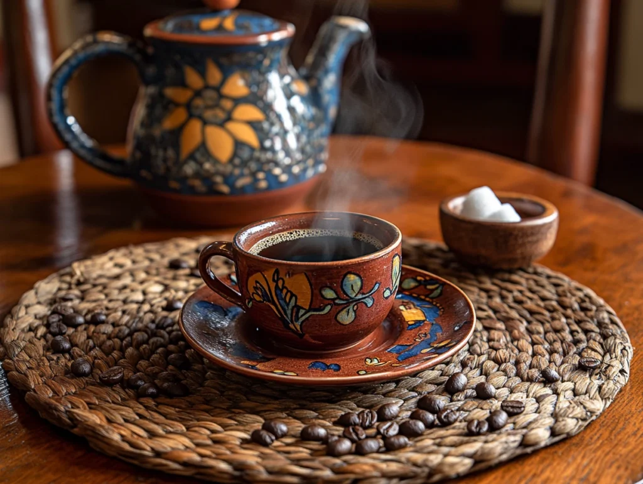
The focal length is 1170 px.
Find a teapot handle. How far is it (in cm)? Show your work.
Position in the image: (61, 95)
Opposite edges: (79, 156), (103, 31)
Apparent size = sqrt((103 - 79)^2 + (156 - 31)^2) = 127 px
True size: about 8.7 cm
Depth = focal length * true size / apparent size = 1170 * 8.7 / 127 = 80.1 cm
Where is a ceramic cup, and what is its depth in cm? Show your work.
Position in the image: (313, 275)
Opposite edges: (203, 275), (399, 275)
Apparent size = 399 - 203 = 196 px
True size: about 9.8 cm
Depth = focal length * true size / apparent size = 1170 * 9.8 / 196 = 58.5 cm
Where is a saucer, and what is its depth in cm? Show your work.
Position in the image: (367, 360)
Opposite edges: (192, 345), (473, 329)
Apparent size = sqrt((473 - 192)^2 + (345 - 329)^2) = 281 px
True size: about 14.1 cm
Depth = focal length * true size / apparent size = 1170 * 14.1 / 281 = 58.7 cm
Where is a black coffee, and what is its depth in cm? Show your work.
Position in the image: (319, 249)
Opposite edges: (260, 252), (375, 247)
Apparent size = sqrt((375 - 260)^2 + (252 - 247)^2) = 115 px
True size: about 6.1 cm
Depth = focal length * true size / apparent size = 1170 * 6.1 / 115 = 62.1 cm
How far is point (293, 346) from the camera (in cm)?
59.0
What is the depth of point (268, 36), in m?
0.768
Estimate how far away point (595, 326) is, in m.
0.630
